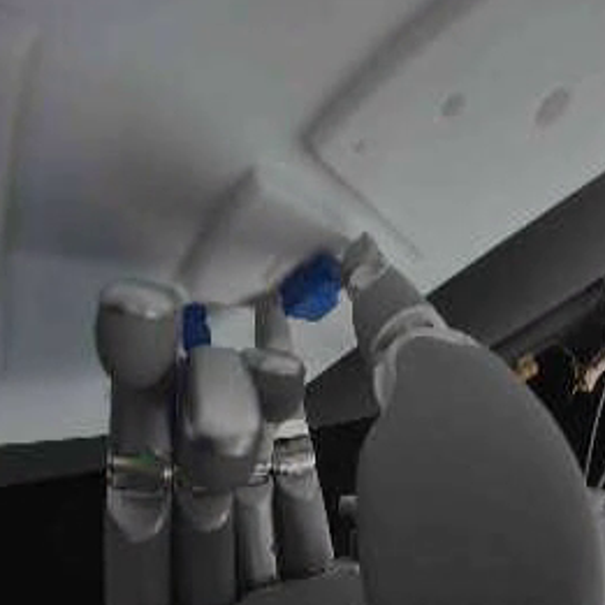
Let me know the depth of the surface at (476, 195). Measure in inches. 5.3 in from the camera.
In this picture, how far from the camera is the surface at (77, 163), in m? 0.073 m, roughly.
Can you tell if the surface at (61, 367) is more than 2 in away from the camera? Yep
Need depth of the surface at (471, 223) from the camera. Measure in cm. Its depth is about 15.6 cm.
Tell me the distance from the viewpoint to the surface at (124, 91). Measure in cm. Close to 6.6 cm.
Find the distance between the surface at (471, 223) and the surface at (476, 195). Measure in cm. They're about 2.4 cm apart.
